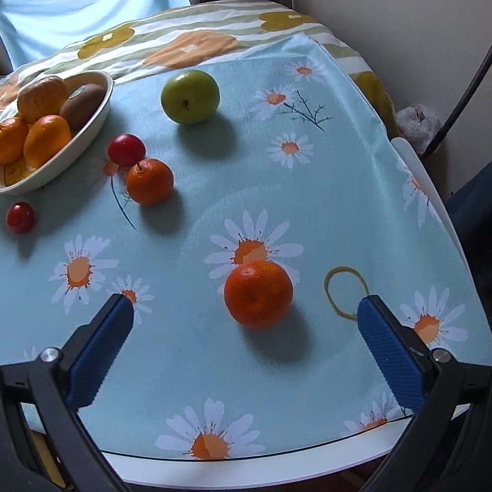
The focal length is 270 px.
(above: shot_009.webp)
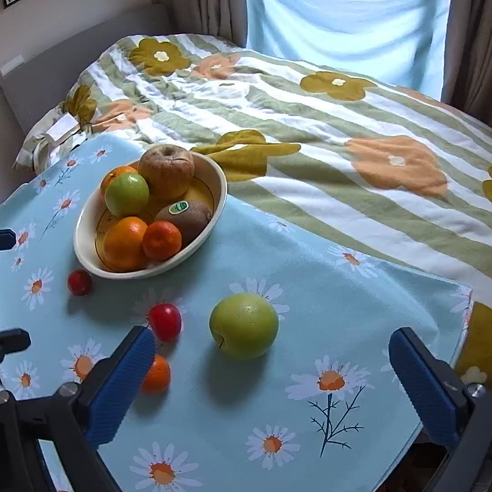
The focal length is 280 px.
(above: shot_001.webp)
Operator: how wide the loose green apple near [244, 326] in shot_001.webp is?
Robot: Around 5.4 centimetres, I'd say.
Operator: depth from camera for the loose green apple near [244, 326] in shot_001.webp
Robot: 20.2 centimetres, roughly.
